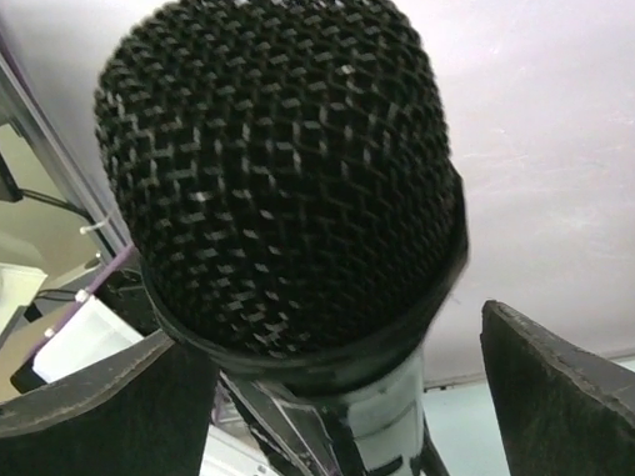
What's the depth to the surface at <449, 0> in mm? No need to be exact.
545 millimeters from the camera.
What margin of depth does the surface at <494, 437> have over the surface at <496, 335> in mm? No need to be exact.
The gap is 553 millimeters.
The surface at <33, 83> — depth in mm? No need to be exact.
About 633 millimeters from the camera.
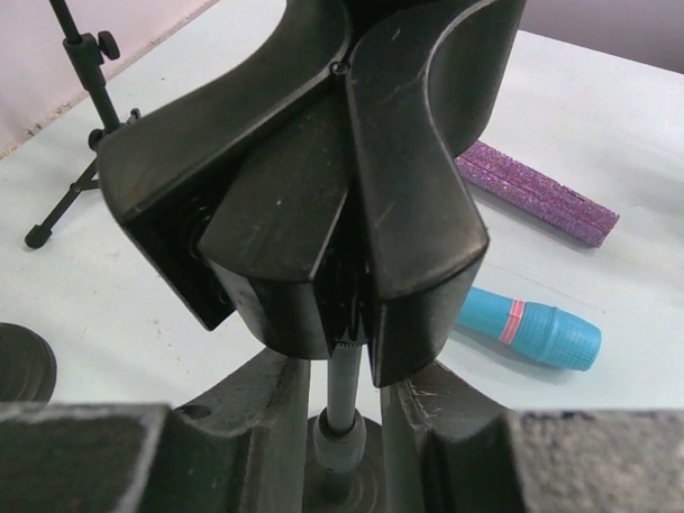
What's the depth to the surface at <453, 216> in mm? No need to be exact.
68 millimeters from the camera.
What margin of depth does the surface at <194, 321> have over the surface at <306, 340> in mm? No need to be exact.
The gap is 328 millimeters.
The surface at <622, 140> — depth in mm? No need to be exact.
About 554 millimeters from the camera.
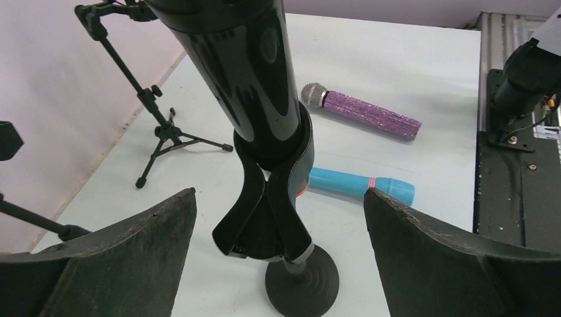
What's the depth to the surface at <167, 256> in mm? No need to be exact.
112 millimeters from the camera.
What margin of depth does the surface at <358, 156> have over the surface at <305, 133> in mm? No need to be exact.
The gap is 362 millimeters.
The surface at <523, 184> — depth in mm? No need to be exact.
About 457 millimeters from the camera.
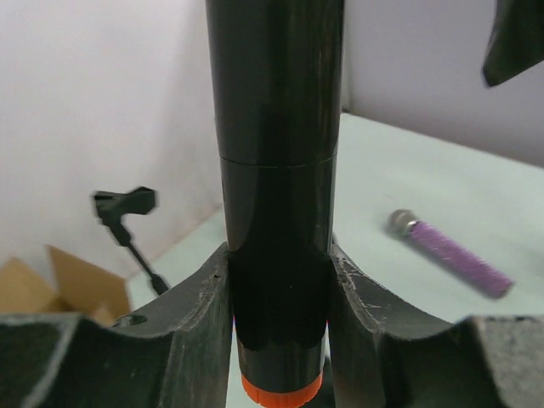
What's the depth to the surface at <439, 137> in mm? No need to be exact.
972 millimeters from the camera.
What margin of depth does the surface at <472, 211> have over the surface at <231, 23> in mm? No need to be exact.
The gap is 639 millimeters.
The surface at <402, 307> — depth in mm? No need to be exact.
About 81 millimeters from the camera.
